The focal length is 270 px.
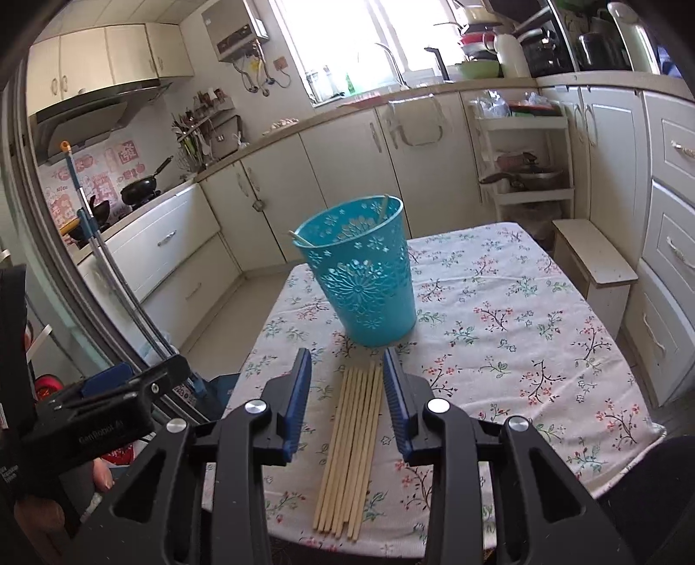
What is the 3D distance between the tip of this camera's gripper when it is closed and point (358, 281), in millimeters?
150

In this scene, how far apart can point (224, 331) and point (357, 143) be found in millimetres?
1142

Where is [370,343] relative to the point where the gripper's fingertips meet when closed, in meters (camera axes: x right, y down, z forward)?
(0.028, 0.030, 0.207)

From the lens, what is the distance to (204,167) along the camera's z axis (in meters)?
1.61

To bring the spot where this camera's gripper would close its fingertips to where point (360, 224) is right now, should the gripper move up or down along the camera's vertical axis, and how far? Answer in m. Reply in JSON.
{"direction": "up", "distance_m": 0.127}

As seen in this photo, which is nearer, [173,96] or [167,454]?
[167,454]

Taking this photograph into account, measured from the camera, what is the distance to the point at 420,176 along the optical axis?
1.07 metres

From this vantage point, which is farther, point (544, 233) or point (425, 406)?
point (544, 233)

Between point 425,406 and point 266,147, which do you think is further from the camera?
point 266,147

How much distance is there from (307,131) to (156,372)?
3.990 feet

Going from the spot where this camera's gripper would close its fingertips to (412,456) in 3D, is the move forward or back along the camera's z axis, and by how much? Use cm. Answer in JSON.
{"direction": "back", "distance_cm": 6.5}

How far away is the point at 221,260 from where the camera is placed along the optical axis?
4.997ft

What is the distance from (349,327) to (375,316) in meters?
0.04

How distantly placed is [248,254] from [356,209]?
1387mm

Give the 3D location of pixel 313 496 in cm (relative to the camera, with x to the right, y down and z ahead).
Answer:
(-3.2, 19.0, 19.2)

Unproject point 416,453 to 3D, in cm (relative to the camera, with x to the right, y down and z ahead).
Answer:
(2.0, 4.6, 6.4)

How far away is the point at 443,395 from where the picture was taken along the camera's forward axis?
24.7 cm

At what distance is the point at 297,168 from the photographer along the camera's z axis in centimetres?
118.1

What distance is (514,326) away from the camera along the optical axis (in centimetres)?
28.0

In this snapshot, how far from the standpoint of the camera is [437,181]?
1.06 m

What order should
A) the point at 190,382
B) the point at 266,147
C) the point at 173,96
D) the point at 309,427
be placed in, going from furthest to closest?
the point at 173,96 > the point at 266,147 > the point at 190,382 > the point at 309,427

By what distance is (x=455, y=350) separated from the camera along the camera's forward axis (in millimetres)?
289

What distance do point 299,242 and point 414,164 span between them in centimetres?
96.3

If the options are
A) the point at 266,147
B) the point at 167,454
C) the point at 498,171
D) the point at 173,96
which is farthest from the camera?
the point at 173,96

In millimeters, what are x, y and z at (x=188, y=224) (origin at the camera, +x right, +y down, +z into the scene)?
(-872, -368, 1248)

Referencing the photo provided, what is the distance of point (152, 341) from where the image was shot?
600mm

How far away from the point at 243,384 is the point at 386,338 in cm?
21.1
